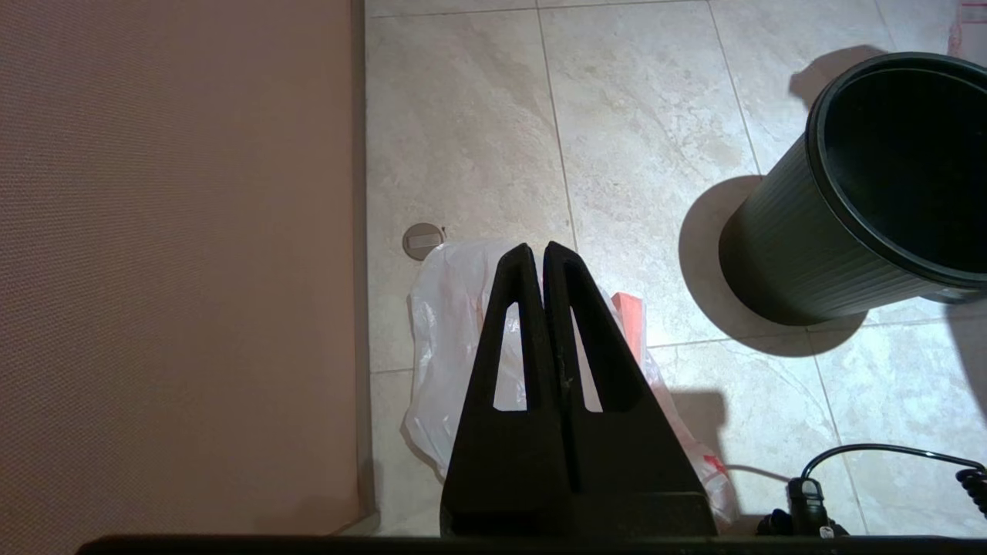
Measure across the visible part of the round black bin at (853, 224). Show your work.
Real size ≈ 27.0 cm
Endpoints: (853, 67), (853, 313)
Apparent size = 313 - 67 = 246 px
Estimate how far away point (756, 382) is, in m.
0.68
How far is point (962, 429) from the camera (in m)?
0.66
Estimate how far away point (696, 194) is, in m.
0.79
